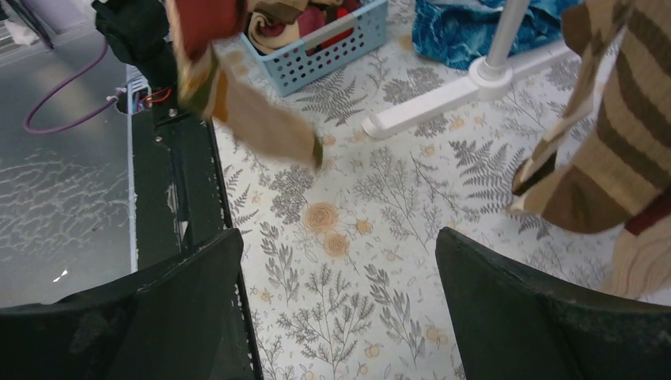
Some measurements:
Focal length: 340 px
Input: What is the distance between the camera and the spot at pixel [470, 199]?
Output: The depth is 40.0cm.
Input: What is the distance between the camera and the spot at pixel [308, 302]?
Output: The depth is 37.4cm.
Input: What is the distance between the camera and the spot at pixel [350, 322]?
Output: The depth is 35.6cm.
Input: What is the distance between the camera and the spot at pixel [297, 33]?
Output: The depth is 49.2cm.
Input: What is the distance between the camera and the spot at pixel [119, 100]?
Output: The depth is 59.1cm.
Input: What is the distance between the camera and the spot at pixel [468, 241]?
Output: The depth is 12.1cm.
